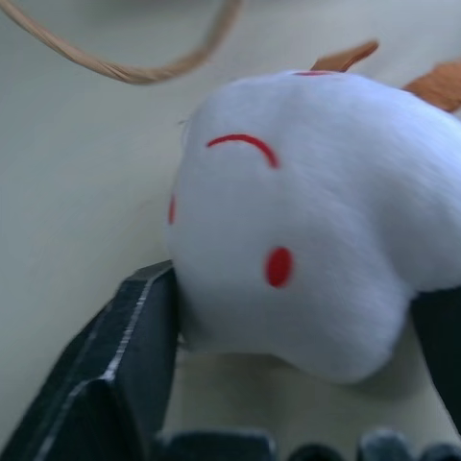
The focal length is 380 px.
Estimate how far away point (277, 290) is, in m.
0.075
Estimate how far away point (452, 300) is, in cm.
7.4
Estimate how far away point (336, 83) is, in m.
0.083
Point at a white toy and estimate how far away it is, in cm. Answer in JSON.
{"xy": [336, 206], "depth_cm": 7.2}
